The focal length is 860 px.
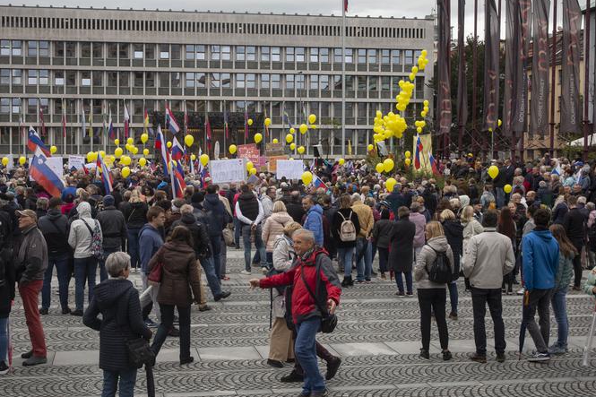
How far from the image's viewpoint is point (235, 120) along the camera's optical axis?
76644mm

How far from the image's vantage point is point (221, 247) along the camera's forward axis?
52.4ft

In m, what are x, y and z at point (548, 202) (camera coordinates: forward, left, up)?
(20.29, -5.93, -0.10)

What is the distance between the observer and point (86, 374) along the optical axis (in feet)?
31.0

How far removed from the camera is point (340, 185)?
836 inches

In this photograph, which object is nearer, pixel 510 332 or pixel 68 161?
pixel 510 332

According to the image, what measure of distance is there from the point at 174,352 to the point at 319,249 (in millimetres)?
3096

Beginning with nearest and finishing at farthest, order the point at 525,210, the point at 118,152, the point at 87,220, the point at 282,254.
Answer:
the point at 282,254, the point at 87,220, the point at 525,210, the point at 118,152

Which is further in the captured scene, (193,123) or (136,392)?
(193,123)

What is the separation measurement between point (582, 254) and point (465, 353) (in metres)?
6.90

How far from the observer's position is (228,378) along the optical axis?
9297mm

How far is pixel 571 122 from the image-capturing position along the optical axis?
2797cm

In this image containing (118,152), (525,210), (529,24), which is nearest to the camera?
(525,210)

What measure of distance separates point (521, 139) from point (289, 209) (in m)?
21.0

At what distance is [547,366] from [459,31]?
80.1 feet

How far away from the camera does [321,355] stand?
8.95 metres

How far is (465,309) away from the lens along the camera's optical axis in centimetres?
1349

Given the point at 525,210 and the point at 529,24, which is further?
the point at 529,24

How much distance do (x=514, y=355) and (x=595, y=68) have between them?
18.7m

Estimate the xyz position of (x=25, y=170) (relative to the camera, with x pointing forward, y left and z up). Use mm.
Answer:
(32807, 10408, 1065)

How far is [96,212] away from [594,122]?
16362 millimetres

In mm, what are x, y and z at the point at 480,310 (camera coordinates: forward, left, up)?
(9841, -2083, -1273)

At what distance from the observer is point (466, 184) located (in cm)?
2568
